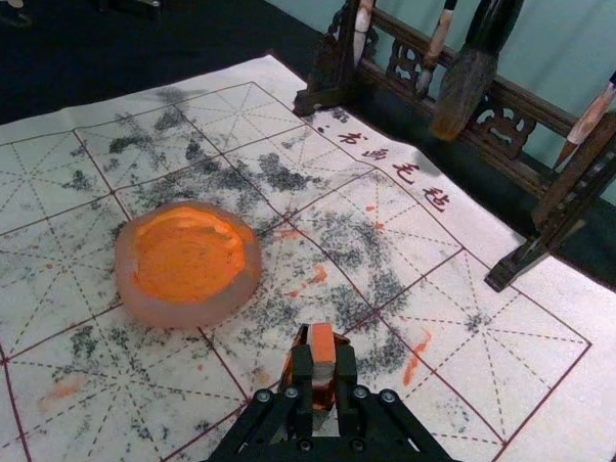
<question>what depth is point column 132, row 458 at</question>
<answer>Close to 19.6 centimetres.</answer>
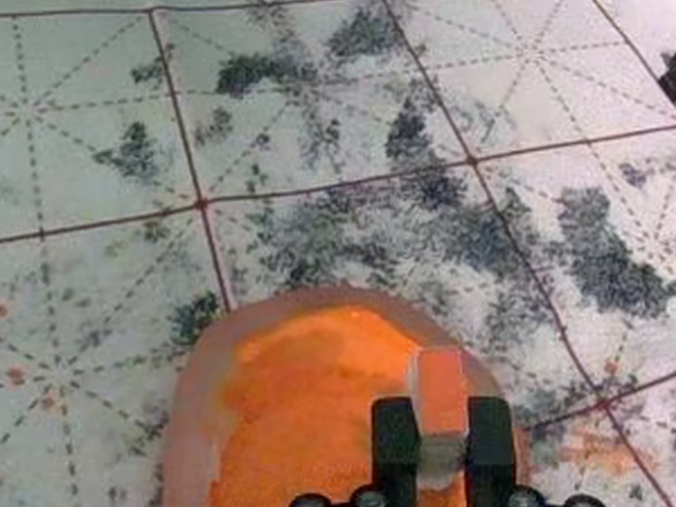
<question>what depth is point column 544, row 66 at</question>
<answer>Close to 35.5 centimetres.</answer>
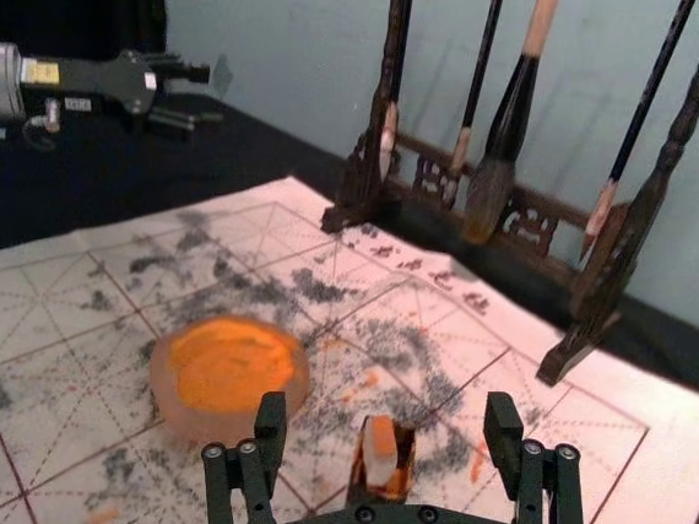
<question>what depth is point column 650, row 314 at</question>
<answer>Close to 41.5 centimetres.</answer>
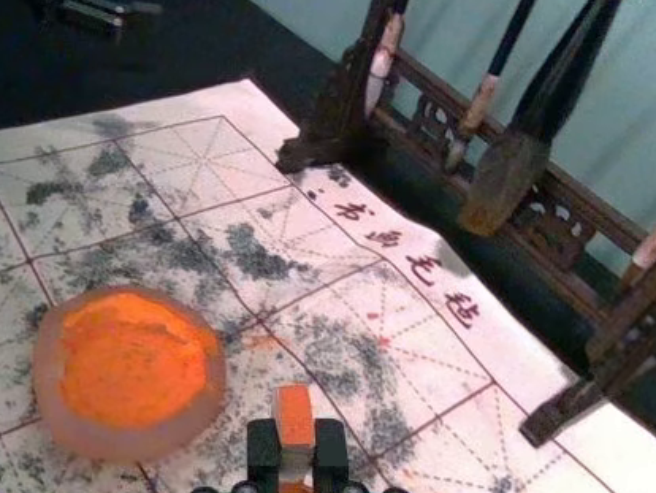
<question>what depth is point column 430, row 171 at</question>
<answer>Close to 41.5 centimetres.</answer>
